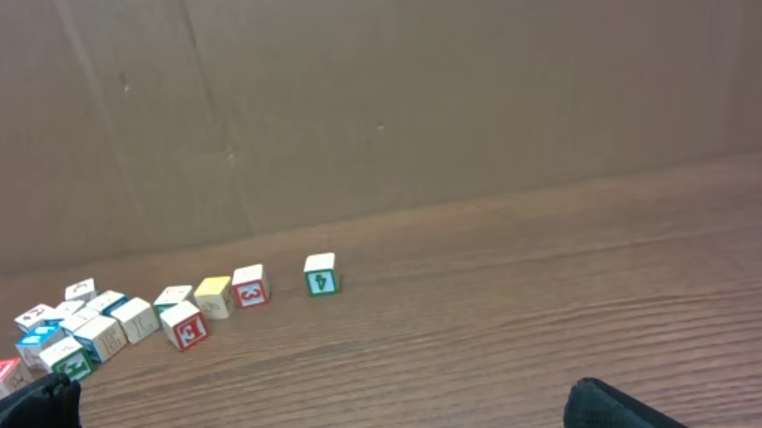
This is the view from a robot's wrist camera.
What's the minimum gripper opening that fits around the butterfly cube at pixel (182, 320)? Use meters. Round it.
About 0.04 meters
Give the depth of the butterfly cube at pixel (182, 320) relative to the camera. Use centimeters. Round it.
About 44 centimeters
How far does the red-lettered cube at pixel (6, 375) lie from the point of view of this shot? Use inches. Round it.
About 16 inches
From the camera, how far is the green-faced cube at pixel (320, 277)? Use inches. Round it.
About 19 inches
